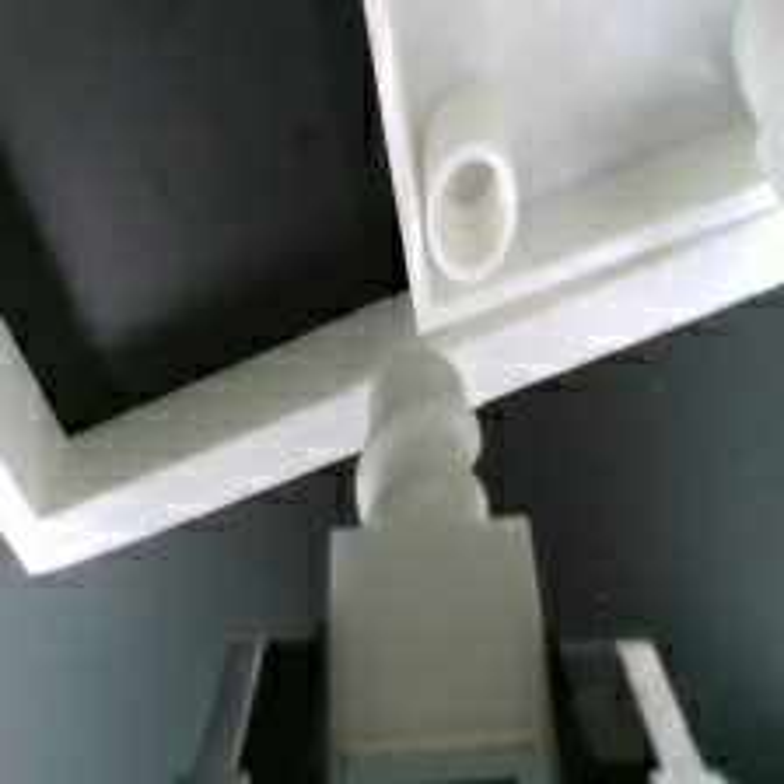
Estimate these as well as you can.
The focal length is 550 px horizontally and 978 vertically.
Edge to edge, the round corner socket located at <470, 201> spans 3.2 cm.
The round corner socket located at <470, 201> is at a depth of 22.2 cm.
